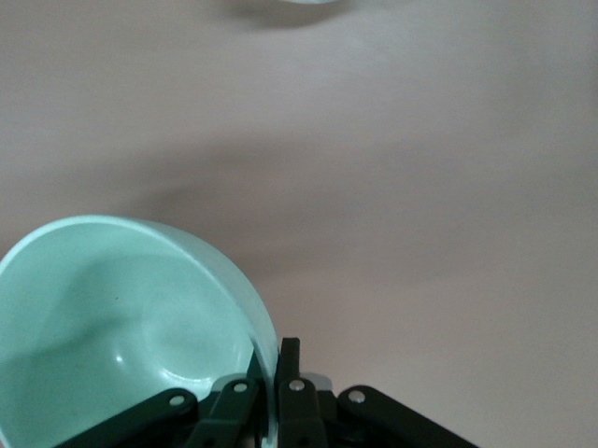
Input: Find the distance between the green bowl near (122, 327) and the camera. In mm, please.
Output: I'd estimate 198 mm.
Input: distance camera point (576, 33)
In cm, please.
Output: It's roughly 28.5 cm from the lens.
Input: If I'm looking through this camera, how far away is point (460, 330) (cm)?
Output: That's 36.9 cm.
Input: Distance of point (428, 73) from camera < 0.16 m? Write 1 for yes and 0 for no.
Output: 0
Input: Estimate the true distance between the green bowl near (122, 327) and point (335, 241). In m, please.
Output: That's roughly 0.193 m.
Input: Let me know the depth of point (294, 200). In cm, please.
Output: Point (294, 200) sits about 32.1 cm away.
